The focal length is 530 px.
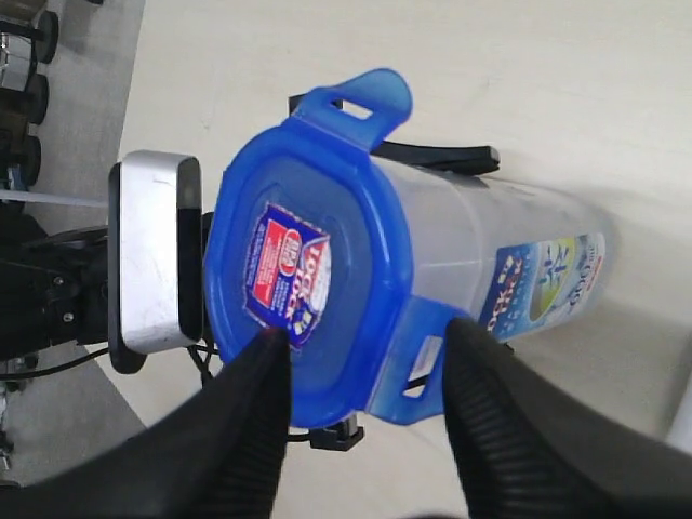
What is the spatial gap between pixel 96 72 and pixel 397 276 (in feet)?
8.525

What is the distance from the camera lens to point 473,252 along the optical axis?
0.159m

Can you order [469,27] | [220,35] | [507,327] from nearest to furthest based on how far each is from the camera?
[507,327] → [469,27] → [220,35]

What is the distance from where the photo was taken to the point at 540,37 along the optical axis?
27.7 centimetres

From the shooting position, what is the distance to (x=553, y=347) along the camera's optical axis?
10.52 inches

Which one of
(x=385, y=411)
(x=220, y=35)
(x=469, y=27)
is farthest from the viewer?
(x=220, y=35)

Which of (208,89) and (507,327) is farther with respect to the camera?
(208,89)

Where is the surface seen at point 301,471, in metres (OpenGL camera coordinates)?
(-0.032, -0.170, -0.390)

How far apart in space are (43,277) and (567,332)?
274mm

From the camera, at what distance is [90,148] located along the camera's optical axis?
7.838 feet

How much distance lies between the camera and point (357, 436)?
0.272 meters

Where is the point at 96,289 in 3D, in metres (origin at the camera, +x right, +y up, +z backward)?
(-0.138, -0.029, -0.299)

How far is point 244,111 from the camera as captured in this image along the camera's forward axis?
0.455 m

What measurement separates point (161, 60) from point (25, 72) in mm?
2763

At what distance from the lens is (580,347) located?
258 mm

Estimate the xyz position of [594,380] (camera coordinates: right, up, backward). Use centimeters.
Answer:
(11.7, -6.7, -25.3)

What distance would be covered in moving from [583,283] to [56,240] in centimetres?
27.4

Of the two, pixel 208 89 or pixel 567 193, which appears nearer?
pixel 567 193

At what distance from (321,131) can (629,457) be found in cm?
11.2

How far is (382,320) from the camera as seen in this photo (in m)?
0.133

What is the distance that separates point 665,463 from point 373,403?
81 mm

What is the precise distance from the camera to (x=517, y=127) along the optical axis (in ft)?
0.930

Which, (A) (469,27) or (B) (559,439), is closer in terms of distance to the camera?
(B) (559,439)
